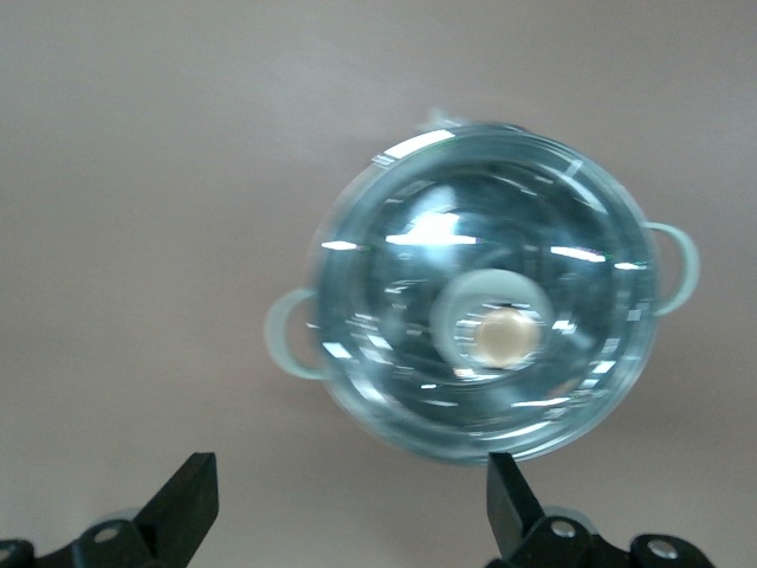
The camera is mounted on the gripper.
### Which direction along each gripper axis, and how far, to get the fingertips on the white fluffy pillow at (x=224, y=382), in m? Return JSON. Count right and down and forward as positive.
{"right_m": null, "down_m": null, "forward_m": null}

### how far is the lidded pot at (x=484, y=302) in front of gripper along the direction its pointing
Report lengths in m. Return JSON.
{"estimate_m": 0.13}

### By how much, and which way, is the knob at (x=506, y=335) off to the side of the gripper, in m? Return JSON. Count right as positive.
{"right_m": 0.09}

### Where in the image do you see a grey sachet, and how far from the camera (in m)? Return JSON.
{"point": null, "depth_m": null}

